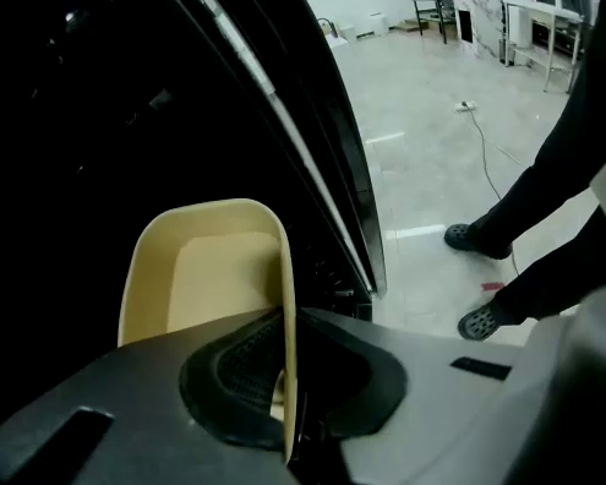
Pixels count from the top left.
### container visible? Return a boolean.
True

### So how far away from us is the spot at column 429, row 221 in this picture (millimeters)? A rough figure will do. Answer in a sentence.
The depth of the spot at column 429, row 221 is 869 millimeters.

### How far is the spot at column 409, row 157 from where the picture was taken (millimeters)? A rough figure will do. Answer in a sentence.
The spot at column 409, row 157 appears at a camera distance of 1051 millimeters.

